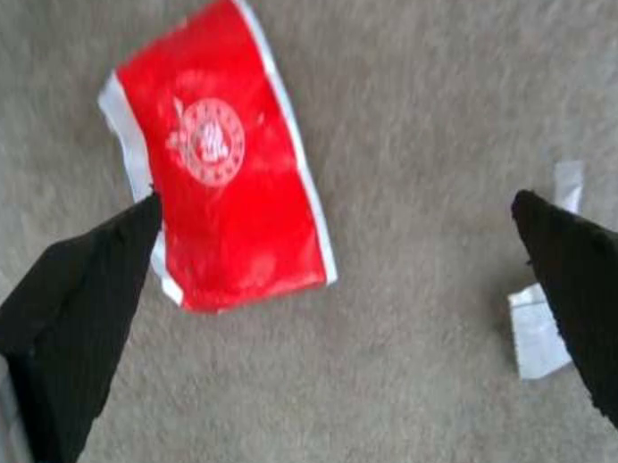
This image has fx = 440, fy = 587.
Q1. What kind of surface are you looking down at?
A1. It is a rough, speckled, grey-brown surface.

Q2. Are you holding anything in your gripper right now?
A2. No, my gripper is open and there is nothing held between its fingers.

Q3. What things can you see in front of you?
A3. I can see a red packet with white edges and a round white logo, some white scraps, and the two dark fingers of my gripper.

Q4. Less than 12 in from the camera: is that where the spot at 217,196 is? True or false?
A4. true

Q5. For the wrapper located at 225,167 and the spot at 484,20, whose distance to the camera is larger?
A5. the spot at 484,20

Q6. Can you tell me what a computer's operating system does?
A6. An operating system manages the computer's hardware and lets other programs run on it.

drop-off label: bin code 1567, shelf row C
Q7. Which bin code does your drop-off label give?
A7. The label gives bin code 1567.

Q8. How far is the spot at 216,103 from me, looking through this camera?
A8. ~9.7 in

